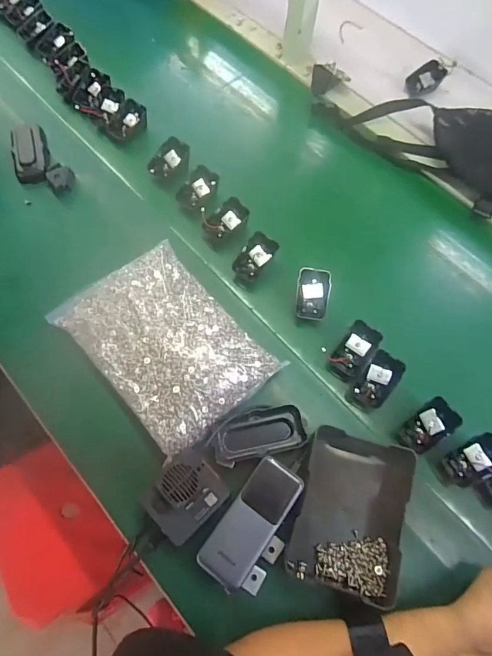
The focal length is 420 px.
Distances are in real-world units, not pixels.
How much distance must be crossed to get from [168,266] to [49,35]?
0.554 metres

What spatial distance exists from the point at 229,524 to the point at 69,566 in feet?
1.451

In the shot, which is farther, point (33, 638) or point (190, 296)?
point (33, 638)

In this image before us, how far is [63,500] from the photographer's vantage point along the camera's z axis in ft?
2.444

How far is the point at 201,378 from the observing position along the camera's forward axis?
1.604 feet

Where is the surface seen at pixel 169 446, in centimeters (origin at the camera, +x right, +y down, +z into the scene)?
(-8.7, 13.5, 47.7)

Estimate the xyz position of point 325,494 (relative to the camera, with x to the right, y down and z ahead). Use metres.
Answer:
(0.093, 0.196, 0.492)

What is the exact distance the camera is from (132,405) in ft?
1.630

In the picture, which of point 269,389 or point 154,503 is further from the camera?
point 269,389

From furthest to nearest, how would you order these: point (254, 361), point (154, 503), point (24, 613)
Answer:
point (24, 613) → point (254, 361) → point (154, 503)

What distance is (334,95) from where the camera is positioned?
2.489 feet

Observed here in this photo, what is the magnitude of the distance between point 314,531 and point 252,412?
151 mm

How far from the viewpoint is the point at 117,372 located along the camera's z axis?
50.9cm

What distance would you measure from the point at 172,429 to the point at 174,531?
10.5 cm

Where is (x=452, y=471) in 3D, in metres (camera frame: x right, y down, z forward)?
(0.250, 0.173, 0.506)

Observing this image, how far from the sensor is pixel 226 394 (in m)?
0.499

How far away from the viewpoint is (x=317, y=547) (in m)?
0.471

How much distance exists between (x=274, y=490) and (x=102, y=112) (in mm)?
659

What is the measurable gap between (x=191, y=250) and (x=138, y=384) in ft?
0.773

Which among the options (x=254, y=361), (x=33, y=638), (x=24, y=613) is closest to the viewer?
(x=254, y=361)

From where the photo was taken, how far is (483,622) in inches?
15.59

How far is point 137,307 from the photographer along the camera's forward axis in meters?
0.534

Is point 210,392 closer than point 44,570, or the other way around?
point 210,392
